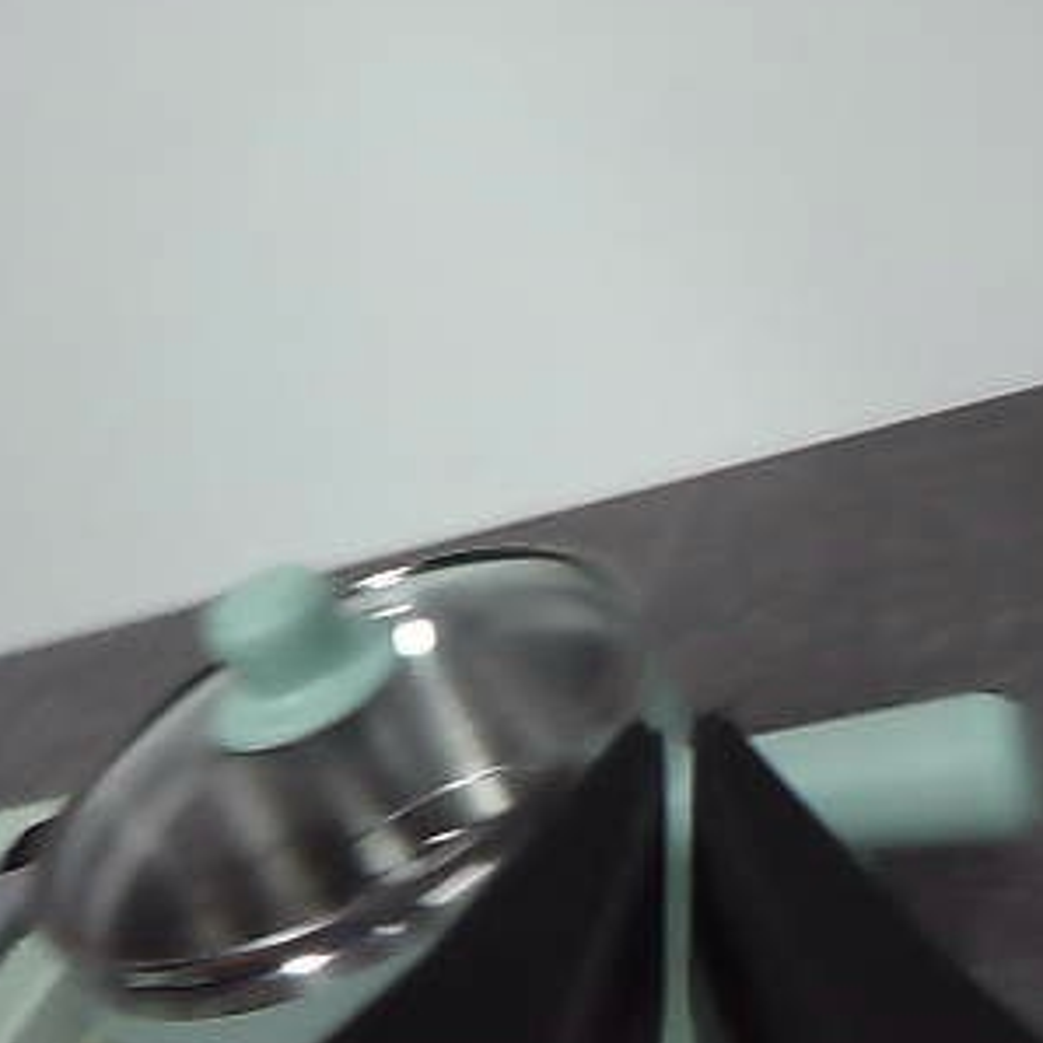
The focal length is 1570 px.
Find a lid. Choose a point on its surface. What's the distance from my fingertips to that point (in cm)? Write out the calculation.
Where the fingertips would meet: at (681, 773), depth ≈ 12.3 cm
Lid: at (309, 810), depth ≈ 34.5 cm
Forward = object depth - fingertip depth = 34.5 - 12.3 = 22.2 cm
Right of the fingertips ≈ -7.9 cm
Down from the fingertips ≈ 6.1 cm
Total distance = sqrt(forward^2 + right^2 + down^2) = sqrt(22.2^2 + (-7.9)^2 + 6.1^2) = 24.3 cm
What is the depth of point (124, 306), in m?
0.861
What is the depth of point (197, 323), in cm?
85.5
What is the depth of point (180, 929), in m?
0.331
